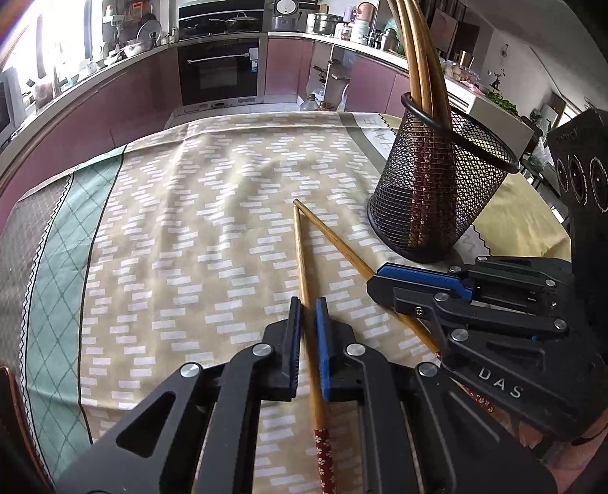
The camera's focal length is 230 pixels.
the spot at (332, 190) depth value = 194mm
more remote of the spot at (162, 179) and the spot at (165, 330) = the spot at (162, 179)
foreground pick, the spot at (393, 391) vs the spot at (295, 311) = the spot at (393, 391)
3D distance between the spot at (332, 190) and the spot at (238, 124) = 143mm
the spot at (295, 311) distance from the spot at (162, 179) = 173mm
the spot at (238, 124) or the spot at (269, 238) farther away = the spot at (238, 124)
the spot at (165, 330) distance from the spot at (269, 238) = 90mm
